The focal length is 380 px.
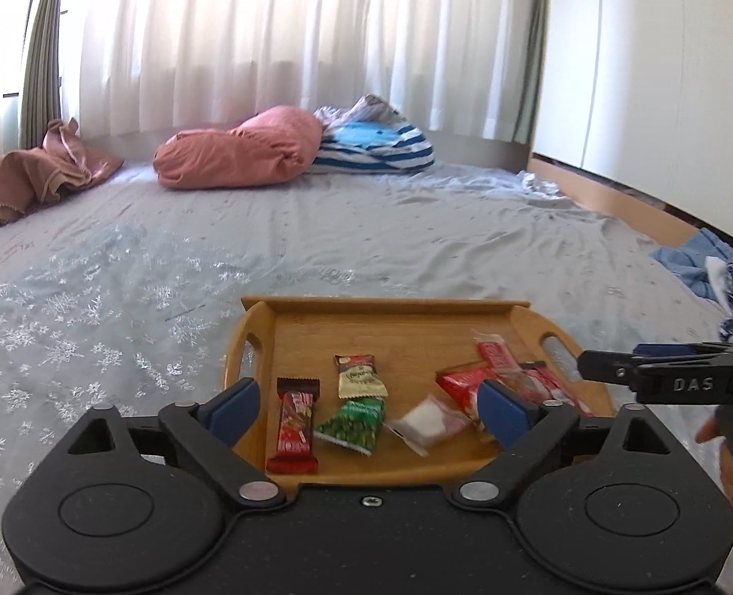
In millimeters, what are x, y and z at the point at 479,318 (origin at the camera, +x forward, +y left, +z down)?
(468, -144, 27)

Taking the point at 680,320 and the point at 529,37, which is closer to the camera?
the point at 680,320

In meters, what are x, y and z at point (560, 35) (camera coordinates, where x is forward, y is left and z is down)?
(1.186, -0.846, -1.148)

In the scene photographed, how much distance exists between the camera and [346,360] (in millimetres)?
349

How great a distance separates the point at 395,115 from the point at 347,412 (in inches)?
50.69

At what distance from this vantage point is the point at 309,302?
434mm

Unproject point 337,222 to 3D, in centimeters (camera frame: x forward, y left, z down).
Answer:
(76.9, 6.1, -15.6)

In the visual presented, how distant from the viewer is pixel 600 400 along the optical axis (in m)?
0.310

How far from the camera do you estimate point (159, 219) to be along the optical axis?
0.713 m

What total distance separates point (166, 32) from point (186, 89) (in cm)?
28.7

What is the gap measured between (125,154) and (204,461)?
1.708 m

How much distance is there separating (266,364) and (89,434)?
0.276 meters

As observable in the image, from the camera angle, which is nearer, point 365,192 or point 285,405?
point 285,405

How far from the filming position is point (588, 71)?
107.9cm

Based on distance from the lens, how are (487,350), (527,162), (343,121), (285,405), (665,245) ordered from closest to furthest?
(285,405) < (487,350) < (665,245) < (343,121) < (527,162)

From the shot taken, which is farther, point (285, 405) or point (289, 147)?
point (289, 147)

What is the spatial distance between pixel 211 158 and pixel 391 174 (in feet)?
2.044

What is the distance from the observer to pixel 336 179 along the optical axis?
1122 mm

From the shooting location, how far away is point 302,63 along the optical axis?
1.343 meters

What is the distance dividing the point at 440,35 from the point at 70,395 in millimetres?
1787

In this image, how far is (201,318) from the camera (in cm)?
40.5

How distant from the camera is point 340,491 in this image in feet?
0.202

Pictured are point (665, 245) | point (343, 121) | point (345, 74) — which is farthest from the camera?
point (345, 74)
